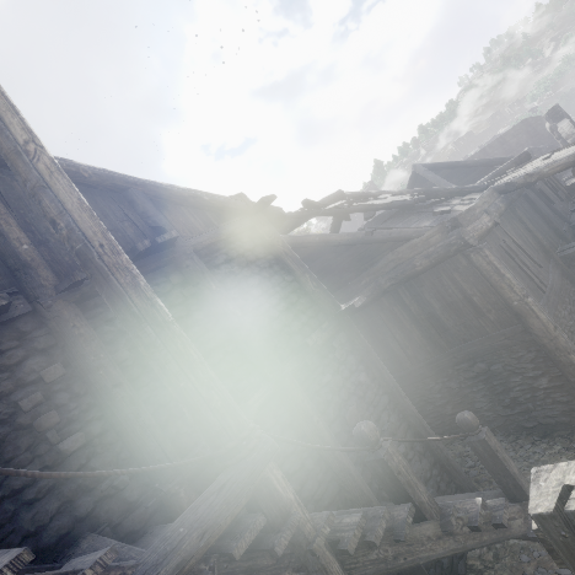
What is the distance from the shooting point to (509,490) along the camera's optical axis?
6047mm

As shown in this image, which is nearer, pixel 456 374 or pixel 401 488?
pixel 401 488

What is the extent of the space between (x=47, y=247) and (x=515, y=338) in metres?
9.88

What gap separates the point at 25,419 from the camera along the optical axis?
4366 millimetres

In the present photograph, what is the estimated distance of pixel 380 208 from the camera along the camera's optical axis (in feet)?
37.8

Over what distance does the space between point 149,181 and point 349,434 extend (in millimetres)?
5954

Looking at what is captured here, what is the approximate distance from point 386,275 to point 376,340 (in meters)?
2.11

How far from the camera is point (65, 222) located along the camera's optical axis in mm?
3470

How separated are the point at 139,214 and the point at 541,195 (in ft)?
54.4

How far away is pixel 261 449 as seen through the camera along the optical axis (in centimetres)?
357

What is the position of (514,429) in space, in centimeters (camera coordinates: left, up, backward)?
(-543, -340, -1044)

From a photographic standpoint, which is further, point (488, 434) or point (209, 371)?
point (488, 434)

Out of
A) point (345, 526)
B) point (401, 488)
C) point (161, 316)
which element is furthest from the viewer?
point (401, 488)

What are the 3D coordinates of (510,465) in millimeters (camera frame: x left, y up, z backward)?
(-3073, -2455, -6038)

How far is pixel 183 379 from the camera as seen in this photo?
3462 mm

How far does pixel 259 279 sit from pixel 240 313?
1.18m

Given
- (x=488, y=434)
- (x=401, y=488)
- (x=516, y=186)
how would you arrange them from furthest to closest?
(x=516, y=186)
(x=488, y=434)
(x=401, y=488)

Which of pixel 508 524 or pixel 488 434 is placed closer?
pixel 508 524

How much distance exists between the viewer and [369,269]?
11506 millimetres

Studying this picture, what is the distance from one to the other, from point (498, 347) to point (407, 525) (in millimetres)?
7071

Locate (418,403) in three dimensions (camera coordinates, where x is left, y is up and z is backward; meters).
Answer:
(-3.62, -3.23, -11.81)

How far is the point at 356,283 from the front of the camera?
39.1ft

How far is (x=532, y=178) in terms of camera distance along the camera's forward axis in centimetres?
1288
